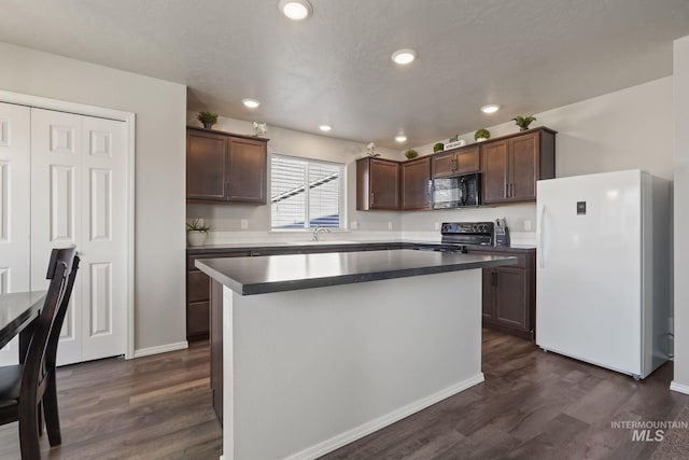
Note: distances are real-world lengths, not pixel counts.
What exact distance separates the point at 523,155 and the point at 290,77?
265 centimetres

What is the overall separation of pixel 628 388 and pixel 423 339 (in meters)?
1.61

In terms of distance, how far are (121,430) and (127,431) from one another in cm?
4

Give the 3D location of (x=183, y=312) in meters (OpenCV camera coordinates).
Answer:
(-1.56, 0.80, 3.04)

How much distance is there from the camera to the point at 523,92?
314 cm

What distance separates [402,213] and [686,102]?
3.72m

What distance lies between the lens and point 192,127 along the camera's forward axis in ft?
10.9

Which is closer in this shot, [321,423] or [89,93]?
[321,423]

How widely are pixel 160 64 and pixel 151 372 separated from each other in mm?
2517

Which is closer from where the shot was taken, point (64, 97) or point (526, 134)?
point (64, 97)

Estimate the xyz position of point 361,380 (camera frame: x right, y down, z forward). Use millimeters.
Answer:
(92, 835, 1742)

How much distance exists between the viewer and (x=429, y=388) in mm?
2045

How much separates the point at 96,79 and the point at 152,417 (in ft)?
8.84

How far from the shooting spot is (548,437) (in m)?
1.72

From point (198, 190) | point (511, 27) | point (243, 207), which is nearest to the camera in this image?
point (511, 27)

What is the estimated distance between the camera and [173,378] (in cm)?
239

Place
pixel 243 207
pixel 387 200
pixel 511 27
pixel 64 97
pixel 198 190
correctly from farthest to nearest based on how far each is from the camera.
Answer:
pixel 387 200 > pixel 243 207 > pixel 198 190 > pixel 64 97 > pixel 511 27

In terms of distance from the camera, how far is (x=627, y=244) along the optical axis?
2.41 metres

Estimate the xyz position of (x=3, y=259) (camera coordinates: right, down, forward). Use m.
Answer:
(-2.61, 0.22, 2.40)

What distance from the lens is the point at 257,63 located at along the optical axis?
2588 millimetres

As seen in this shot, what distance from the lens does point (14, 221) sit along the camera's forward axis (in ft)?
7.97

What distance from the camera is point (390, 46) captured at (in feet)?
7.68

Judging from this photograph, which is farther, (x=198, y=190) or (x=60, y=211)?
(x=198, y=190)
